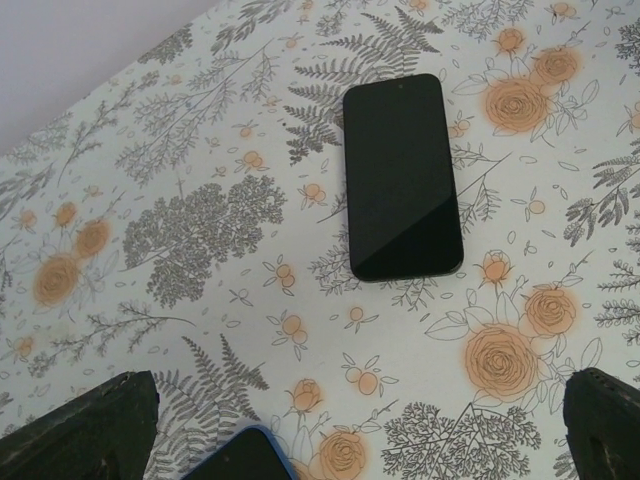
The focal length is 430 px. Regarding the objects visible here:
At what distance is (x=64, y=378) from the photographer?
315 millimetres

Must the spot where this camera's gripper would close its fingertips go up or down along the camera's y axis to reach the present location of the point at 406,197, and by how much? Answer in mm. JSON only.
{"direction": "up", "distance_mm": 62}

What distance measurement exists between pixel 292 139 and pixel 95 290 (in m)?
0.185

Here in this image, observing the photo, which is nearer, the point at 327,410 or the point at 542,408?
the point at 542,408

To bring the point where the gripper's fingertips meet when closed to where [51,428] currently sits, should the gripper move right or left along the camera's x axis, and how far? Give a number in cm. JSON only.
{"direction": "left", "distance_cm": 5.0}

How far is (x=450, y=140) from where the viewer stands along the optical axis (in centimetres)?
29.3

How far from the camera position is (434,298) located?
261 millimetres

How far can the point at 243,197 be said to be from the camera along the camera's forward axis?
12.75 inches

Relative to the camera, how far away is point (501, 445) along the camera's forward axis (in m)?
0.226

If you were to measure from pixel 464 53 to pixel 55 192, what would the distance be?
0.350 metres

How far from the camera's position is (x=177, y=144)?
359 mm

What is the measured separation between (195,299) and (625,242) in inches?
10.88

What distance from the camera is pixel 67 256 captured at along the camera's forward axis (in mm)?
351

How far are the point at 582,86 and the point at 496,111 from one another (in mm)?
59

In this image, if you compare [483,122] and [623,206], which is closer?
[623,206]

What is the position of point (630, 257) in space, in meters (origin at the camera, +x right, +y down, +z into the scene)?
(0.180, 0.010, 0.237)

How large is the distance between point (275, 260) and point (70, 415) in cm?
22.7

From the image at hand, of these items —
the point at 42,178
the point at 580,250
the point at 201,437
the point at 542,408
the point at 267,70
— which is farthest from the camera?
the point at 42,178

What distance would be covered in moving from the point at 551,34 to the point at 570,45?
0.016 meters

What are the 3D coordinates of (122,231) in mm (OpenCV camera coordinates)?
(-152, -7, 344)

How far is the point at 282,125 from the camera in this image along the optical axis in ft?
1.103

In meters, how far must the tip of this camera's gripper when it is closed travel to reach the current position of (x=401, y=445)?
0.170

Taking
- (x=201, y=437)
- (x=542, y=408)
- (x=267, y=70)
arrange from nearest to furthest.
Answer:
(x=542, y=408), (x=201, y=437), (x=267, y=70)

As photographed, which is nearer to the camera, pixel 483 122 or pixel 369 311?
pixel 369 311

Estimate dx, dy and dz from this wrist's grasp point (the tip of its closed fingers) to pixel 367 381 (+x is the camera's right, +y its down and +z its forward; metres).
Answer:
(0.020, 0.050, 0.162)

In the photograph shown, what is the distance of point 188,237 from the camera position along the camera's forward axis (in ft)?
1.067

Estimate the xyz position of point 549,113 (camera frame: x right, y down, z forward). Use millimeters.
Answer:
(155, -85, 280)
